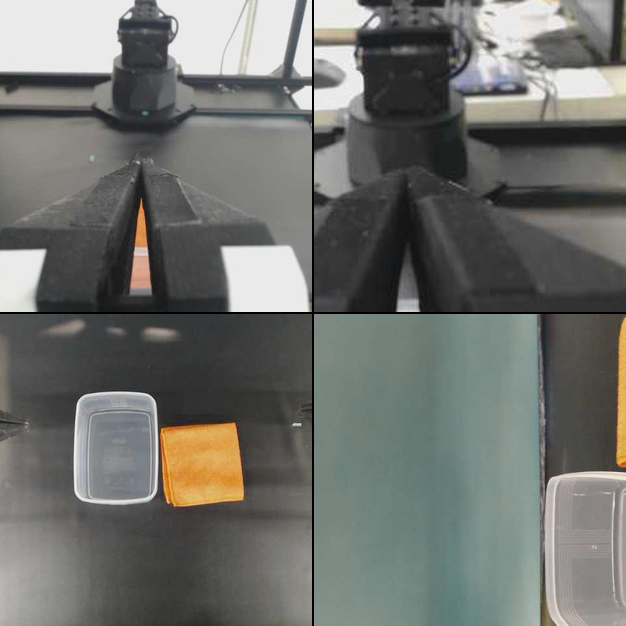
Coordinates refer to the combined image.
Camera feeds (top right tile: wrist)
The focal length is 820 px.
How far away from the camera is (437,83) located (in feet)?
2.283

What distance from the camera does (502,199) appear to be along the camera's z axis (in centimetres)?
76.7

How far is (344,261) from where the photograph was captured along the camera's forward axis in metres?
0.096

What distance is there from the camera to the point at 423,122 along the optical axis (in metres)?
0.702

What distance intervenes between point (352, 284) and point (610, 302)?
0.092 feet

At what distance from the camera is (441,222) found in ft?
0.358

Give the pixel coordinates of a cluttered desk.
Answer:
(525, 82)

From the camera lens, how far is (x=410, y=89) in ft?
2.275

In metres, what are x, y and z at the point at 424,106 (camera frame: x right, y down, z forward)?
(-0.039, -0.042, 0.705)

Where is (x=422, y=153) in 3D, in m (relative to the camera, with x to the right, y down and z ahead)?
(-0.042, -0.002, 0.711)

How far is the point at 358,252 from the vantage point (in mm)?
100

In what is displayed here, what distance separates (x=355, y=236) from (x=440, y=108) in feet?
1.992

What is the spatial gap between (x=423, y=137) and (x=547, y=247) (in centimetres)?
60.4

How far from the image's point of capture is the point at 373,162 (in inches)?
28.42
